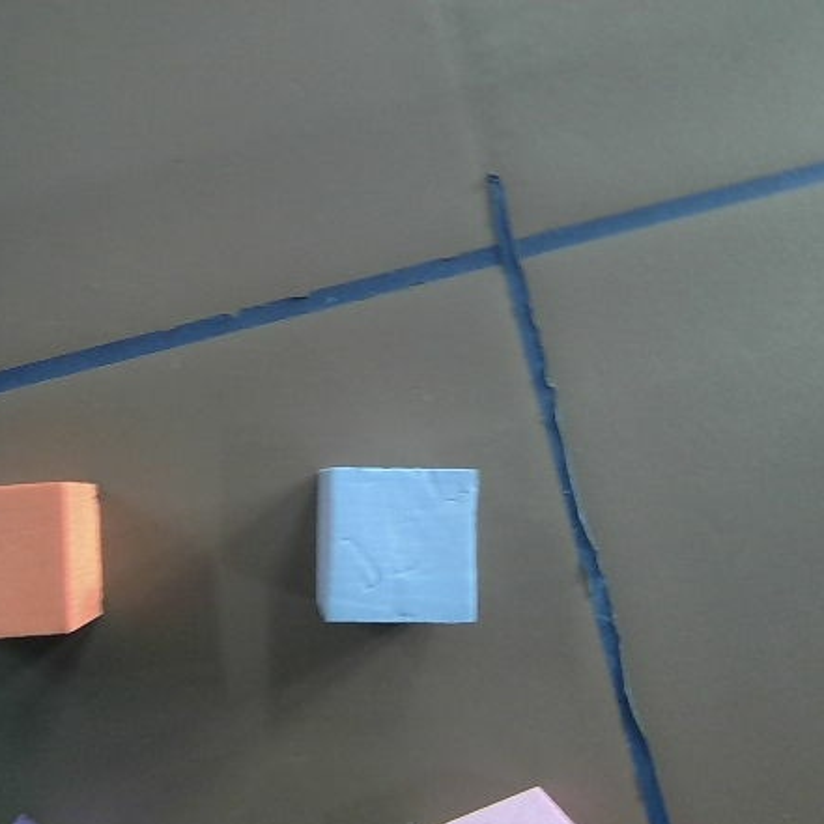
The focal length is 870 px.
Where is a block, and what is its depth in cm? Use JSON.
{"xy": [395, 524], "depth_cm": 30.8}
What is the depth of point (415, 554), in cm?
30.7
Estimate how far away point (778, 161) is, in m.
0.345
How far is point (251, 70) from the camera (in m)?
0.350
